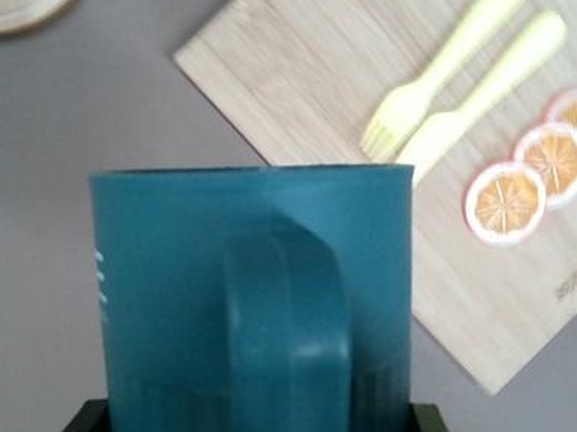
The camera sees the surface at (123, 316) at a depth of 0.12 meters.
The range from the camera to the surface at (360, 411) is 0.11 meters.
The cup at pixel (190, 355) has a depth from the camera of 0.11 meters.
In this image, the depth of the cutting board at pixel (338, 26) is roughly 0.36 meters.
